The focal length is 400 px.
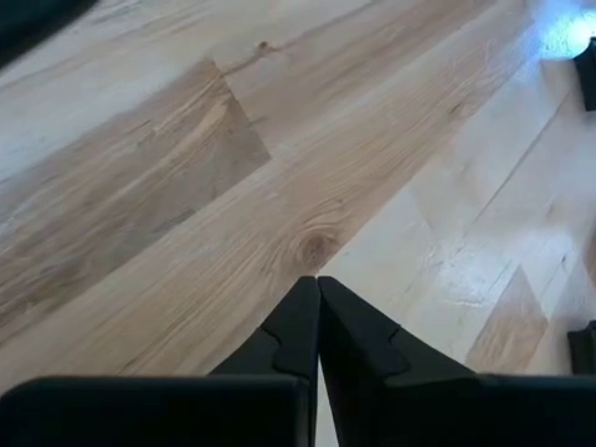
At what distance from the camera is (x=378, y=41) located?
18.6cm

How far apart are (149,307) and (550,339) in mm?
244

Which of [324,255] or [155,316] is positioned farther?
[324,255]

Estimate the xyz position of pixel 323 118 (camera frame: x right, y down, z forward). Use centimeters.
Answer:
(1.0, -4.1, 16.0)

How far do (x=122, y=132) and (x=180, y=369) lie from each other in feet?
0.230

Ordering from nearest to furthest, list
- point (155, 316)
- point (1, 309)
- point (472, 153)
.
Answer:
point (1, 309) < point (155, 316) < point (472, 153)

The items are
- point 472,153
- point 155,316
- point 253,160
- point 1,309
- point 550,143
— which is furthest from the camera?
point 550,143

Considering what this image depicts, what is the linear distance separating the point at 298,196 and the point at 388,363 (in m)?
0.092

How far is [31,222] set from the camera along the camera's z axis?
9.7 cm

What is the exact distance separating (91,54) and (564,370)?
301 millimetres

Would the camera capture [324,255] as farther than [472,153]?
No

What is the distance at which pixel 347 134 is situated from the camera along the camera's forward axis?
6.56 inches

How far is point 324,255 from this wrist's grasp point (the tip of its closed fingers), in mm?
43

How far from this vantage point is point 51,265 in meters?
0.098

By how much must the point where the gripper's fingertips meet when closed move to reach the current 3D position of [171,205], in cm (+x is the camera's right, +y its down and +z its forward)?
(-4.3, -2.6, 0.9)

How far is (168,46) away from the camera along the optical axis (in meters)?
0.124

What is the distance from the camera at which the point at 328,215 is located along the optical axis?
15.5 centimetres

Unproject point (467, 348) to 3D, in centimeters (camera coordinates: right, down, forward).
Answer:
(8.2, 6.1, 19.7)

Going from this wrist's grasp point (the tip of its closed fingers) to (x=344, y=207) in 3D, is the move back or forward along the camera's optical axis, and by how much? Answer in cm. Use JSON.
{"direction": "forward", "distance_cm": 5.1}

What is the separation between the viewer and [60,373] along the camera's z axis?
0.097m

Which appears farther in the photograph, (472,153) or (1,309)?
(472,153)

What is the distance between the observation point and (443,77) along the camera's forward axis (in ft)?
0.703

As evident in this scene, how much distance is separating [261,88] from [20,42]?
7.3 centimetres

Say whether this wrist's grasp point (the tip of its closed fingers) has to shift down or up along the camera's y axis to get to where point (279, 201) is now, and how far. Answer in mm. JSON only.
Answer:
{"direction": "up", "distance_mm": 28}

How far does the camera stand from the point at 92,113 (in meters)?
0.109

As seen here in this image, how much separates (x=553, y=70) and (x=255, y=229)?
0.939 ft

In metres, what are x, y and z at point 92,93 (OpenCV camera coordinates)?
(-0.057, -0.036, 0.109)
